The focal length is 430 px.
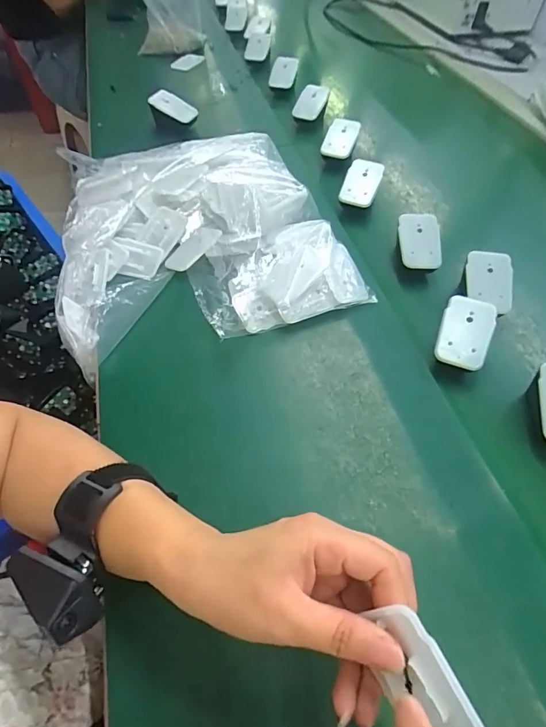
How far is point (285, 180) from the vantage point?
46.5cm

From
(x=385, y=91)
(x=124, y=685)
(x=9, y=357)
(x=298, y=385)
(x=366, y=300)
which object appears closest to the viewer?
(x=124, y=685)

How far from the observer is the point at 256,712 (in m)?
0.251

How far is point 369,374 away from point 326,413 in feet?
0.187

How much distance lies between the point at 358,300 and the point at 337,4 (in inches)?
27.45

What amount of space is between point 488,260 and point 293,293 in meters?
0.196

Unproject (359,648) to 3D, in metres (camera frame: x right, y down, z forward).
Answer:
(0.039, 0.129, 0.193)

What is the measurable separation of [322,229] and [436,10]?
77.6 centimetres

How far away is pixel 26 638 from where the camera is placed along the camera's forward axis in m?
0.325

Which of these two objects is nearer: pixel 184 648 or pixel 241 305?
pixel 184 648

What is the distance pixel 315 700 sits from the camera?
0.248m

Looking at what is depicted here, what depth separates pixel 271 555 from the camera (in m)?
0.208

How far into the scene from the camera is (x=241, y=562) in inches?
8.26

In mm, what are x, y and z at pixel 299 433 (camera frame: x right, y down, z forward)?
(22, 58, 354)

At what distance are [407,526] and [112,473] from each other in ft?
0.693

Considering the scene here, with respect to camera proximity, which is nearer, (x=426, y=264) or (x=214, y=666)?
(x=214, y=666)

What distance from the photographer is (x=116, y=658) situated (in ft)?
0.856

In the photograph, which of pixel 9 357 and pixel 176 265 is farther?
pixel 9 357

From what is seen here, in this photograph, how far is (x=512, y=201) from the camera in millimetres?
858

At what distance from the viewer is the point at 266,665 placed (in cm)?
25.9

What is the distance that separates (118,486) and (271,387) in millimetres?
162

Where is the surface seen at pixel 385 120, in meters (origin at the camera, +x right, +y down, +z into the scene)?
(0.241, -0.523, 0.913)

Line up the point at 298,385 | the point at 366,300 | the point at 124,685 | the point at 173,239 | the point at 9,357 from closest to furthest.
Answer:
the point at 124,685, the point at 298,385, the point at 366,300, the point at 173,239, the point at 9,357
